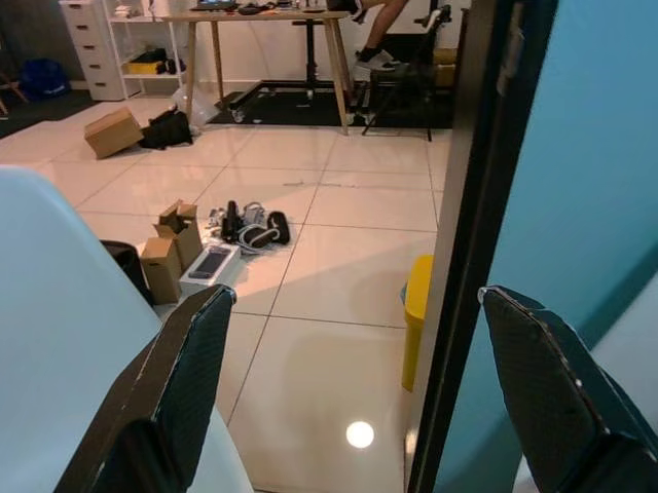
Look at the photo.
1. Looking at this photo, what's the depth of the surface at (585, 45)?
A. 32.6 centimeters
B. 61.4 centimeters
A. 32.6 centimeters
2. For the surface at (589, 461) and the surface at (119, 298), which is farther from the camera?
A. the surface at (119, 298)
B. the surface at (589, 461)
A. the surface at (119, 298)
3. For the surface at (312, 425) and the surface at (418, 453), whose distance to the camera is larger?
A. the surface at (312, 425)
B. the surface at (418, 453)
A. the surface at (312, 425)
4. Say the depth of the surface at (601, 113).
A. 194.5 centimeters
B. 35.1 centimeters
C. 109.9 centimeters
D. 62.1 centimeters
B. 35.1 centimeters
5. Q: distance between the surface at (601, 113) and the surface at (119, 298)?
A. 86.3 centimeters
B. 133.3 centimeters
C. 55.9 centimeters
C. 55.9 centimeters
